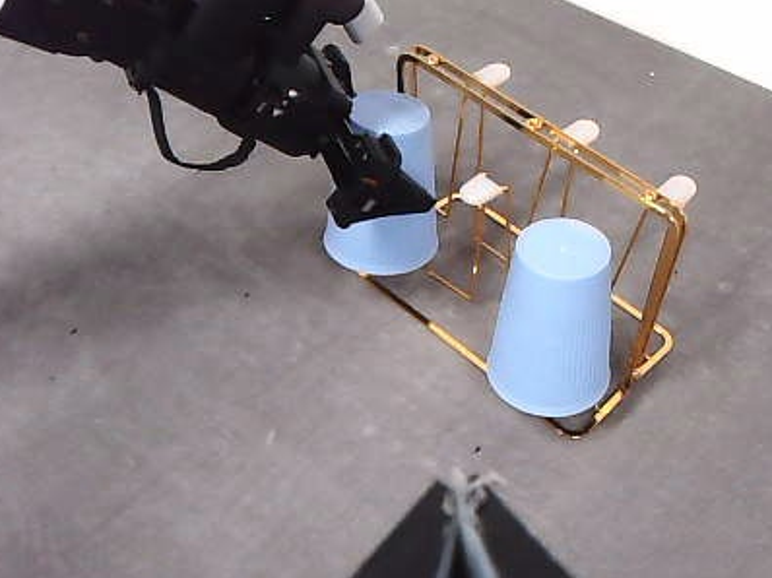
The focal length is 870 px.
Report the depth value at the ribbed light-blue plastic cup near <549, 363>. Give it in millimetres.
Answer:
Its depth is about 528 mm.
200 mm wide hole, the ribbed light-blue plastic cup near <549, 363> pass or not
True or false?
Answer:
True.
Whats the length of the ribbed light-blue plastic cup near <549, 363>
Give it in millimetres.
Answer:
About 125 mm.
